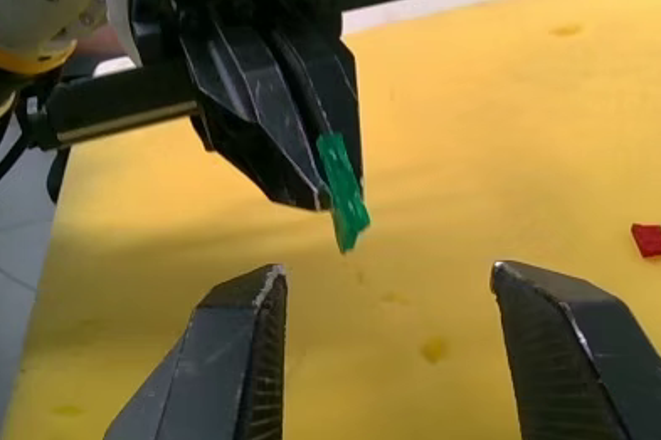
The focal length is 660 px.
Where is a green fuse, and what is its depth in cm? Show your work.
Pixel: (345, 197)
Opposite edges: (332, 132), (356, 244)
Size in pixels = √((356 - 332)² + (244 - 132)²) = 115 px
True size ≈ 2.3 cm
Depth = focal length × true size / size in pixels = 660 × 2.3 / 115 = 13.2 cm
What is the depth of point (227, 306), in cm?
7.8
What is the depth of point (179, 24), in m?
0.16
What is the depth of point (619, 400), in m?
0.06
